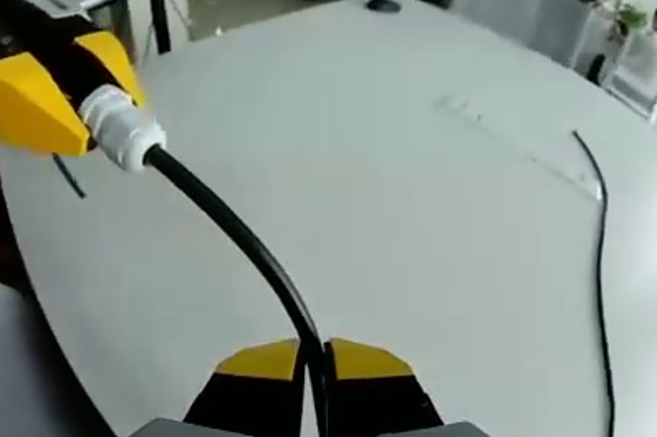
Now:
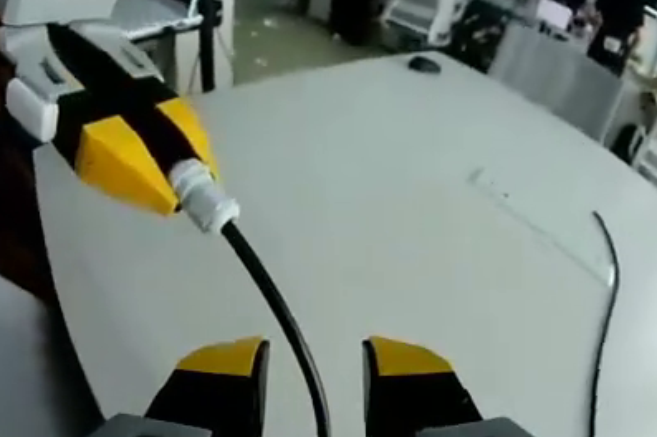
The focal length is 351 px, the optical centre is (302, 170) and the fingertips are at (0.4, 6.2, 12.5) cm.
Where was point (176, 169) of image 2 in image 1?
[87, 100]
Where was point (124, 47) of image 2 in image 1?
out of view
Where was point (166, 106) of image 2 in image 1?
[86, 39]
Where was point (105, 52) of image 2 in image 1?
[26, 0]
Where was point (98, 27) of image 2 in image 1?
out of view
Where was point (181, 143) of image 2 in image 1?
[99, 74]
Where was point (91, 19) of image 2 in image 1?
out of view
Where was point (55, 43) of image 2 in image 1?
out of view
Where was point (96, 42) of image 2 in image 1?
out of view
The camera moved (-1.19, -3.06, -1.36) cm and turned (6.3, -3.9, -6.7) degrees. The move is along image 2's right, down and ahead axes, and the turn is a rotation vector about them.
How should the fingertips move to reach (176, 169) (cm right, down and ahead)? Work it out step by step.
Same point in image 1: (87, 100)
Lens distortion: too large to triangulate
Estimated depth: about 13.1 cm
Right of the camera: about -4.9 cm
Down from the camera: about 0.0 cm
From the fingertips = (right, down, depth) - fingertips = (-4.9, 0.0, 13.1) - (0.4, 6.2, 12.5) = (-5.3, -6.2, 0.6) cm
If I closed now, would that point be between the fingertips? no
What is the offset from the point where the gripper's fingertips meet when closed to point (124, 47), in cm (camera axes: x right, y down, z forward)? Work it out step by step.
Same point in image 1: out of view, so can't triangulate
Estimated depth: about 17.1 cm
Right of the camera: about -10.0 cm
Down from the camera: about -7.0 cm
From the fingertips = (right, down, depth) - fingertips = (-10.0, -7.0, 17.1) - (0.4, 6.2, 12.5) = (-10.4, -13.2, 4.6) cm
If I closed now, would that point be between the fingertips? no
